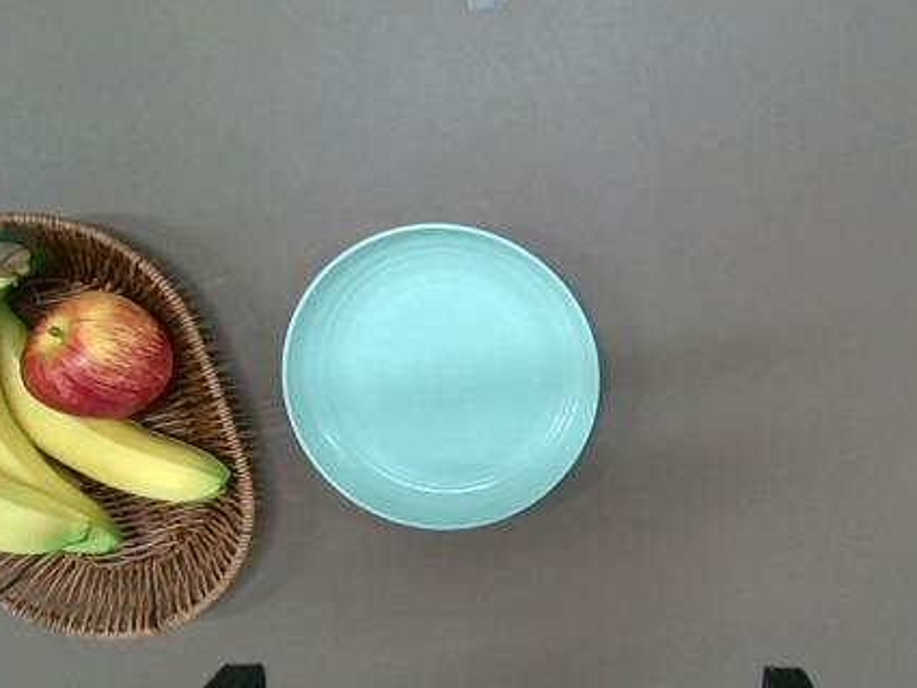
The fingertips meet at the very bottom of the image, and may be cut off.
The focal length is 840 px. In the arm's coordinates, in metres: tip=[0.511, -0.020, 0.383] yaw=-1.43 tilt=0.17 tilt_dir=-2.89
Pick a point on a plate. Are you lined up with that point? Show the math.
Plate: at (441, 369)
Where the gripper would land: (541, 316)
Offset right in the image ≈ -0.066 m
Offset up in the image ≈ -0.034 m
Image right, in the arm's axes = (cos(yaw), sin(yaw)) = (cos(-1.43), sin(-1.43)) = (0.140, -0.990)
Image up, in the arm's axes = (-sin(yaw), cos(yaw)) = (0.990, 0.140)
Move = offset right × image right + offset up × image up = -0.066 × (0.140, -0.990) + (-0.034) × (0.990, 0.140) = (-0.043, 0.061) m
Target = tip + move = (0.511, -0.020) + (-0.043, 0.061) = (0.468, 0.041) m
Distance to move = √((-0.043)² + 0.061²) = 0.075 m
Lined up (within 0.02 m)? 0.075 ≥ 0.02, so no
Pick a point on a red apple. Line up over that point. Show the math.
Red apple: at (96, 359)
Where the gripper would land: (541, 316)
Offset right in the image ≈ -0.247 m
Offset up in the image ≈ -0.003 m
Image right, in the arm's axes = (cos(yaw), sin(yaw)) = (cos(-1.43), sin(-1.43)) = (0.140, -0.990)
Image up, in the arm's axes = (-sin(yaw), cos(yaw)) = (0.990, 0.140)
Move = offset right × image right + offset up × image up = -0.247 × (0.140, -0.990) + (-0.003) × (0.990, 0.140) = (-0.038, 0.244) m
Target = tip + move = (0.511, -0.020) + (-0.038, 0.244) = (0.473, 0.224) m
Distance to move = √((-0.038)² + 0.244²) = 0.247 m
Lined up already (within 0.02 m)? 0.247 ≥ 0.02, so no
